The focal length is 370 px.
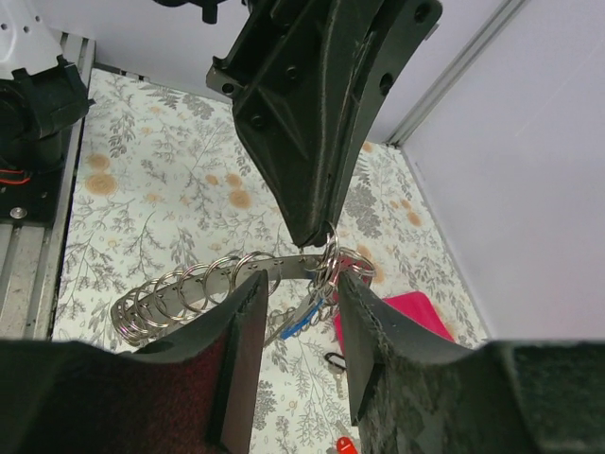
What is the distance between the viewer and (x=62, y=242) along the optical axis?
437 millimetres

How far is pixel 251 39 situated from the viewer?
0.177m

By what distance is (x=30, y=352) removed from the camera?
0.110 feet

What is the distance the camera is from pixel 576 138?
633 millimetres

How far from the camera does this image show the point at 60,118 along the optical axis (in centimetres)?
39.2

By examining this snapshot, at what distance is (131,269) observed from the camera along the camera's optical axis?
0.456 m

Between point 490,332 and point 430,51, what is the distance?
0.608m

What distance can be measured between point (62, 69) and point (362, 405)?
1.486 feet

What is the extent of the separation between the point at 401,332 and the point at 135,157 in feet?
1.846

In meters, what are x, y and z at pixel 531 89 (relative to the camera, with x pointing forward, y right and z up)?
(0.707, 0.436, 0.274)

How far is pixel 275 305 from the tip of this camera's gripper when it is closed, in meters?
0.386

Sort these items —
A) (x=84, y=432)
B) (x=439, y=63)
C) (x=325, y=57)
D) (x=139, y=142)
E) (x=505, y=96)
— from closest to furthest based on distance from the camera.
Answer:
(x=84, y=432) → (x=325, y=57) → (x=139, y=142) → (x=505, y=96) → (x=439, y=63)

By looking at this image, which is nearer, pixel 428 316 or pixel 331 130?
pixel 331 130

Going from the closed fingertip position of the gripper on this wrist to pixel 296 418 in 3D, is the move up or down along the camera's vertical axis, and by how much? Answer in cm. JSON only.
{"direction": "down", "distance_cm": 20.9}

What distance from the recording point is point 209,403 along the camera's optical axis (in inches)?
2.44

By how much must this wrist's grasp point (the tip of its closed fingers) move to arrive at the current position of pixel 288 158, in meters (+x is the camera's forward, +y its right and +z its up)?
(0.020, -0.007, 0.052)

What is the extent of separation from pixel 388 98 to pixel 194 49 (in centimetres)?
46.1

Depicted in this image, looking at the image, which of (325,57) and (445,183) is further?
(445,183)

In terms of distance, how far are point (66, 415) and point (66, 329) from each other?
435 millimetres

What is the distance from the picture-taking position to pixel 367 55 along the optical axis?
0.528 feet

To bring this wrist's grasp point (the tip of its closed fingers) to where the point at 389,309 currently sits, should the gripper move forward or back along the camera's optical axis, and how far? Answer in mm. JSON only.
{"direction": "back", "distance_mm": 49}

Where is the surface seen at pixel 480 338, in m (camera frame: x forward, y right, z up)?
(0.694, 0.330, -0.202)

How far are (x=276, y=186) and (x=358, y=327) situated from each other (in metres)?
0.094

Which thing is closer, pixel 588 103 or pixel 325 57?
pixel 325 57

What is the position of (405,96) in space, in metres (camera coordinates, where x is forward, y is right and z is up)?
(0.905, 0.244, 0.330)

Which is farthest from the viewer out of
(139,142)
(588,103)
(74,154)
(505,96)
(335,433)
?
(505,96)

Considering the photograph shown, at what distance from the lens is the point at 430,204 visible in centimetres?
88.3
